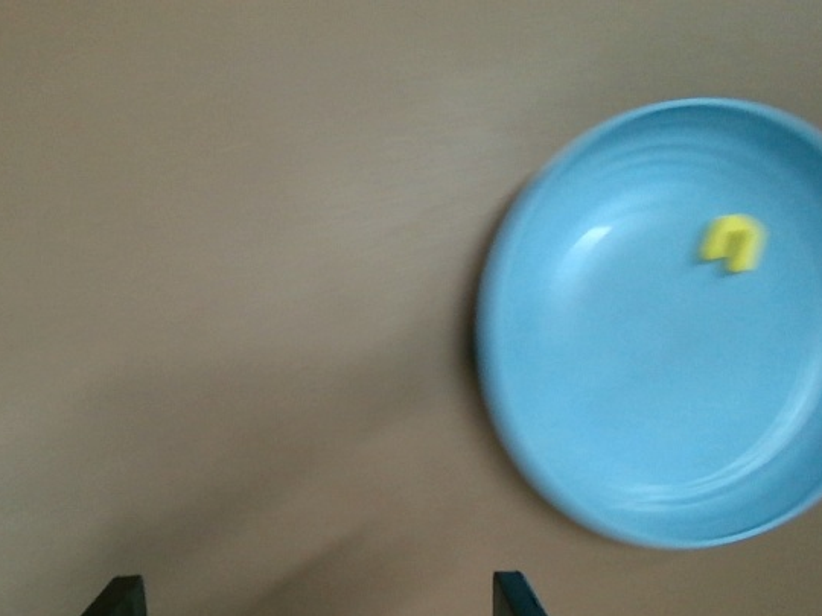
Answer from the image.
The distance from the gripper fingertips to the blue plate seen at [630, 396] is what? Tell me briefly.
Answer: Around 0.18 m, I'd say.
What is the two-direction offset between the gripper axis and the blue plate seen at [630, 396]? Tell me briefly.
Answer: It's 0.14 m to the right and 0.03 m up.
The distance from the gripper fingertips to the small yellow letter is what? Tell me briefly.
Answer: Around 0.24 m, I'd say.
